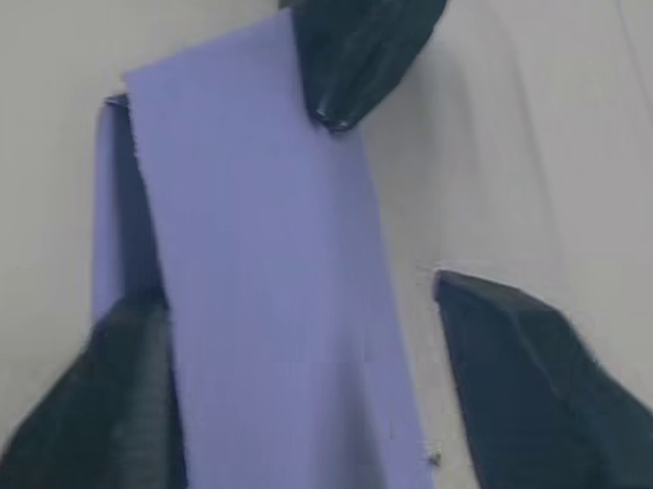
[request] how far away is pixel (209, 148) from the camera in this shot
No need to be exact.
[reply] That's 12 centimetres.
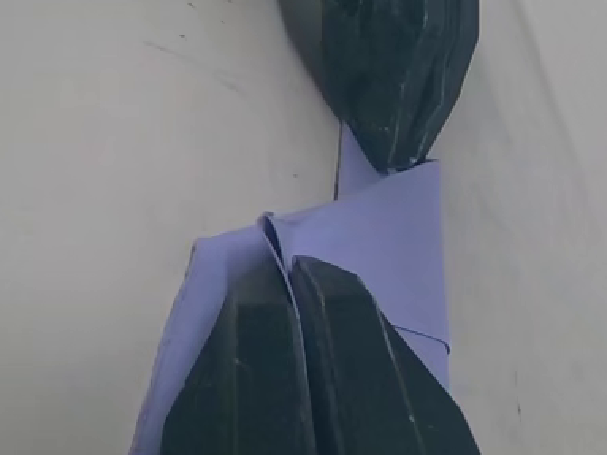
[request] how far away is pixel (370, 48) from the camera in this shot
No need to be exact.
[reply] That's 13 centimetres.
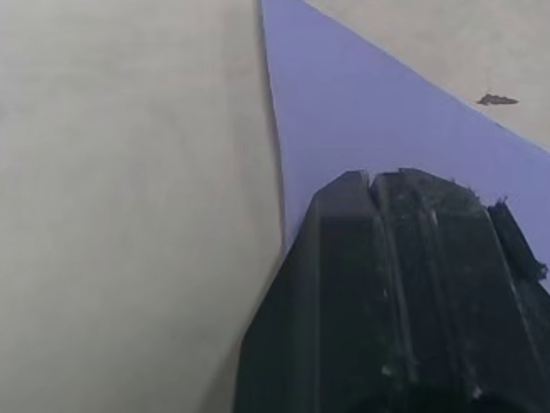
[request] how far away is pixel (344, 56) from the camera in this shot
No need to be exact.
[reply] That's 11 centimetres.
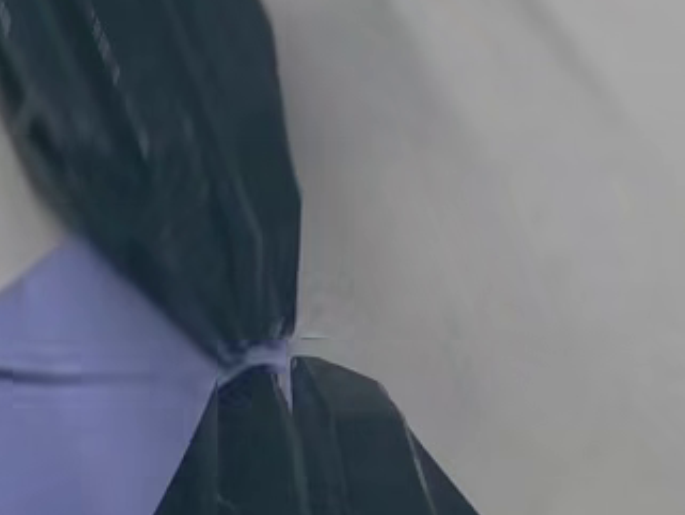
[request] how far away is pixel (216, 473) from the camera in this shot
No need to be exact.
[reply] That's 7 centimetres.
